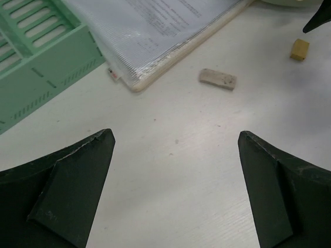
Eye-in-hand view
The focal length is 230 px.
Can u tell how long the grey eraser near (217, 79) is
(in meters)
about 0.057 meters
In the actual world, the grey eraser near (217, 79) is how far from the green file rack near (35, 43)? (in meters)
about 0.296 meters
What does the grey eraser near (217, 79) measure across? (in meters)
about 0.023 meters
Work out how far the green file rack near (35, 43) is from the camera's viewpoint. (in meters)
about 0.365 meters
